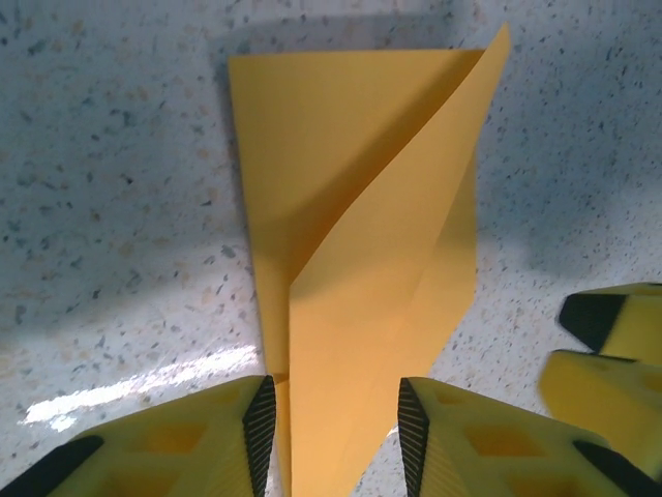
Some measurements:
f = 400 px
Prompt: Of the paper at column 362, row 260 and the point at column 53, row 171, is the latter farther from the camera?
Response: no

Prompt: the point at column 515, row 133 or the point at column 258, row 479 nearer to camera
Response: Between the point at column 515, row 133 and the point at column 258, row 479, the one that comes first in depth is the point at column 258, row 479.

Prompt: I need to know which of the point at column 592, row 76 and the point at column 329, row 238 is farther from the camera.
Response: Out of the point at column 592, row 76 and the point at column 329, row 238, the one further from the camera is the point at column 592, row 76.

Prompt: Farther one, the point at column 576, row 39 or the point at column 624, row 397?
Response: Ranking the point at column 576, row 39 and the point at column 624, row 397 by depth, the farther comes out as the point at column 576, row 39.

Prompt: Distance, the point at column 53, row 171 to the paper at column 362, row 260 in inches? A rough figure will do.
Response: In the real scene, the point at column 53, row 171 and the paper at column 362, row 260 are separated by 3 inches, point to point.

